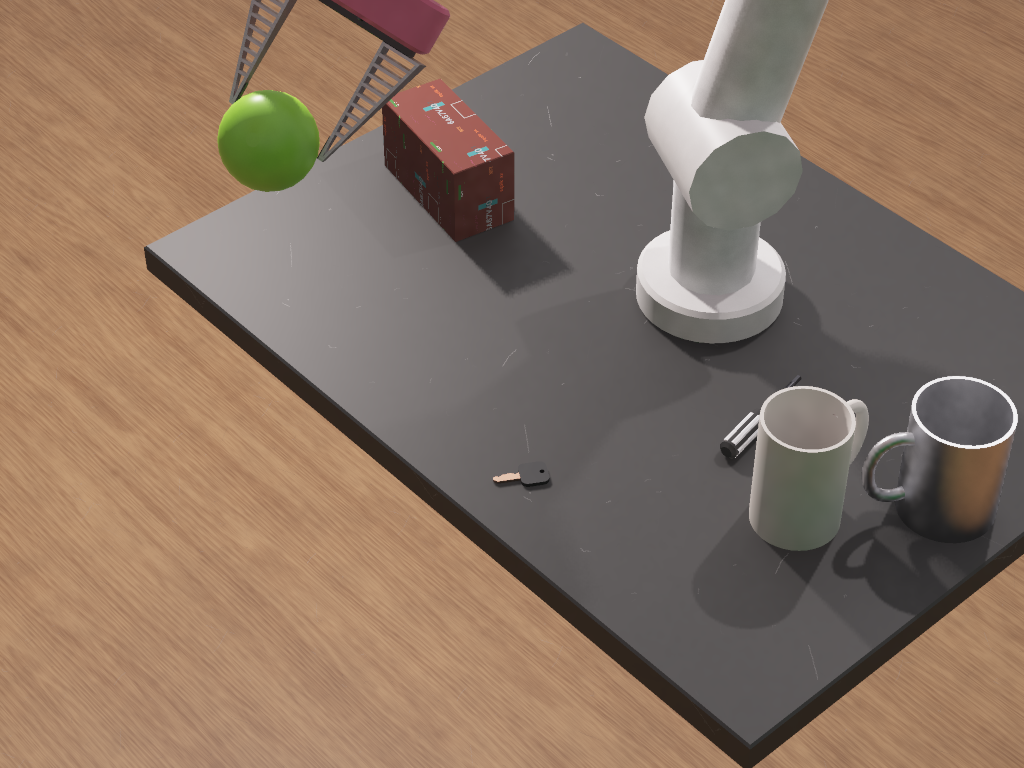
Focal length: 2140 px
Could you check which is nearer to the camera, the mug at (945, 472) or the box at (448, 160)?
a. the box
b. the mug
b. the mug

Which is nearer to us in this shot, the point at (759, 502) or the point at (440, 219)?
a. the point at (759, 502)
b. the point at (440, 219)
a. the point at (759, 502)

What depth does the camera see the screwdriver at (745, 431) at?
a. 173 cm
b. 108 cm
a. 173 cm

